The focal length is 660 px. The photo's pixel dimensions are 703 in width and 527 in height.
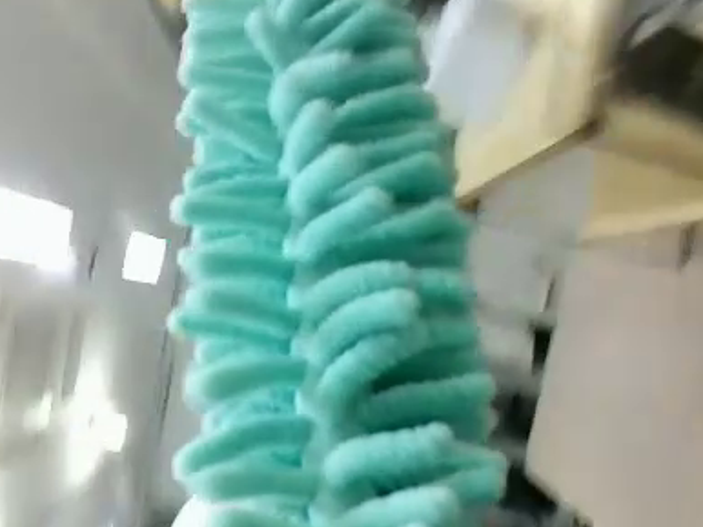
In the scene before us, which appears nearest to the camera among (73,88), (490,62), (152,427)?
(490,62)

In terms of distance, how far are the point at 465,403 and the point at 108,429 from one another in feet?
15.009

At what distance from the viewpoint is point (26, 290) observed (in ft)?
9.156

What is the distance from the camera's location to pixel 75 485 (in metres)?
3.711

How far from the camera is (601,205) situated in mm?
723

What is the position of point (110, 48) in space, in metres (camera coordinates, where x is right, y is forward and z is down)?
(-1.248, 3.133, -1.127)

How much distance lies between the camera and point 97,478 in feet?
13.369

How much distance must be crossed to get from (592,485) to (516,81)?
65.3 cm

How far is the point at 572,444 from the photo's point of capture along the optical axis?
1.009 metres

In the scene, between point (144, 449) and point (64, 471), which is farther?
point (144, 449)

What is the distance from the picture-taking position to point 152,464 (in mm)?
4900

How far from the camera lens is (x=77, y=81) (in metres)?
2.854

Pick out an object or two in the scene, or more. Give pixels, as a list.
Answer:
- fluffy teal duster (332, 289)

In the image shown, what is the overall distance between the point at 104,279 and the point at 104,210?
0.443 metres

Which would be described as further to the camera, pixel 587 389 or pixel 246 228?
pixel 587 389

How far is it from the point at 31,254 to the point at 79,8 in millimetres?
1153

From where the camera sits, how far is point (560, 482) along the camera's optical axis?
101.6cm

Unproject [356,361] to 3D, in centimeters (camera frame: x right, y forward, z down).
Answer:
(0.1, 11.0, 1.7)
